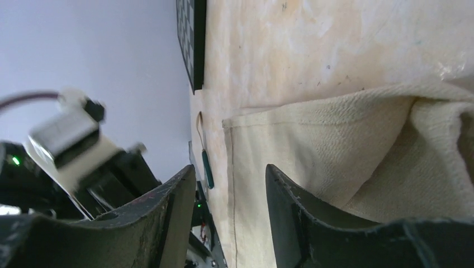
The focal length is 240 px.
1. In a horizontally flipped print of this photo, which half, right or left, should you tell a friend to check for the part of the cloth at (x=372, y=146)?
left
2. Stitching this image onto the right end of a panorama, would the cloth at (x=372, y=146) sit nearer the stitch line than the far edge?
no
